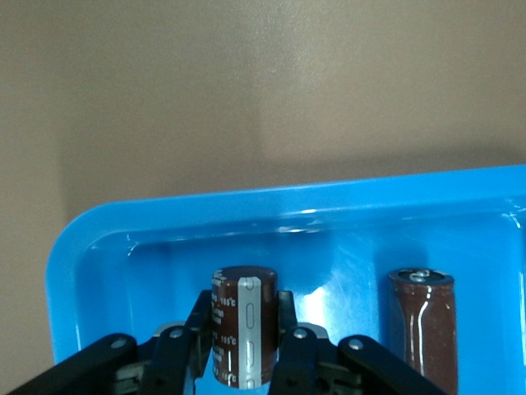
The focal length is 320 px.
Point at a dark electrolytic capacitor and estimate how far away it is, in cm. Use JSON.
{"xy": [243, 290], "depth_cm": 12.6}
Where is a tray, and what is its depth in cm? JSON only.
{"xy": [130, 267], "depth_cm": 16.7}
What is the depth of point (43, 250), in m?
0.169
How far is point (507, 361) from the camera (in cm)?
17.4
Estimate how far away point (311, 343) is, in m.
0.113
